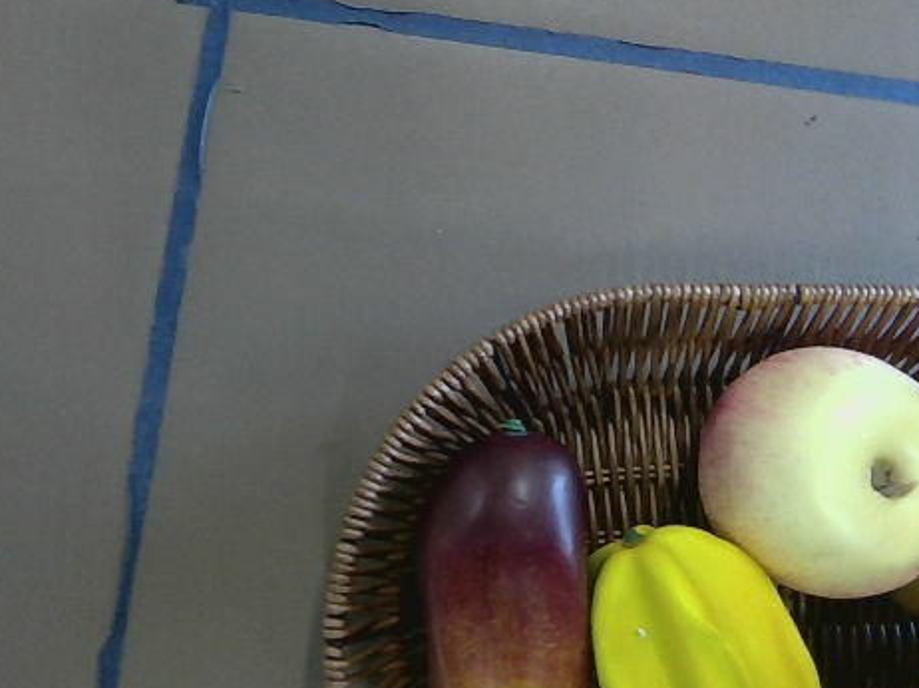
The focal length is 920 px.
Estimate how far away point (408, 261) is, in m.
0.36
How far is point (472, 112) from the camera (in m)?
0.37
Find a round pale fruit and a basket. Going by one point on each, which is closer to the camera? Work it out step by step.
Round pale fruit: at (826, 454), depth ≈ 28.0 cm
Basket: at (619, 372), depth ≈ 32.9 cm
Depths: 28.0 < 32.9
Closer to the camera: round pale fruit
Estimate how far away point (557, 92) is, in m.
0.37
